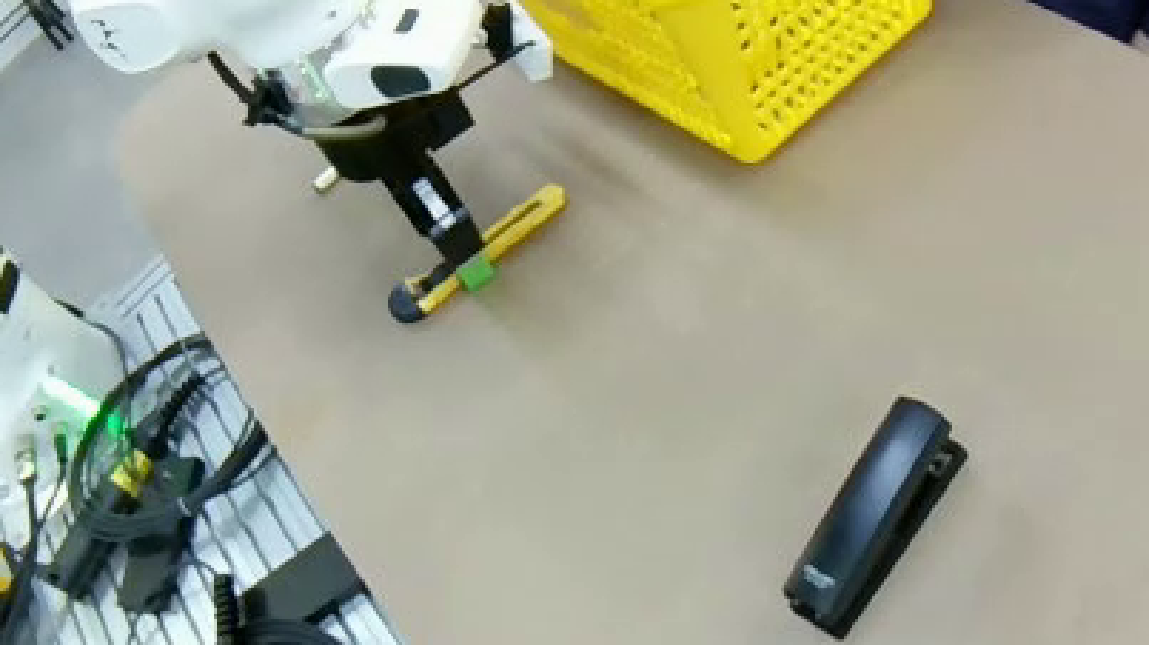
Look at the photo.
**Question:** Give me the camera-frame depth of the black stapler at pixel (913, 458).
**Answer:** 0.48m

